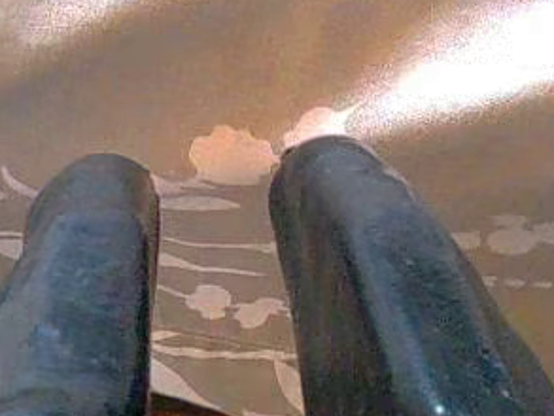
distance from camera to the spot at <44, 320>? 5.9 cm
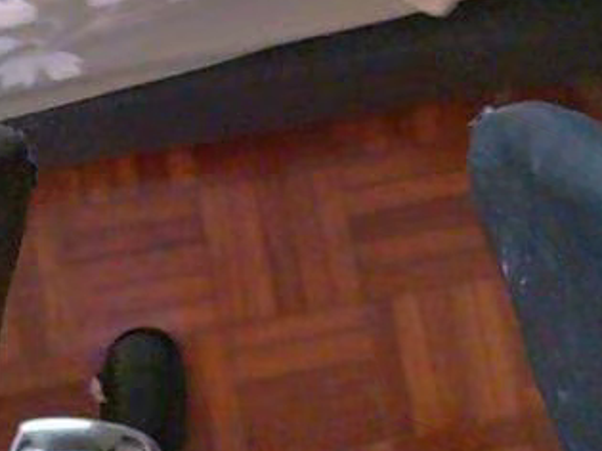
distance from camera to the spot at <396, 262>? 68.3 cm
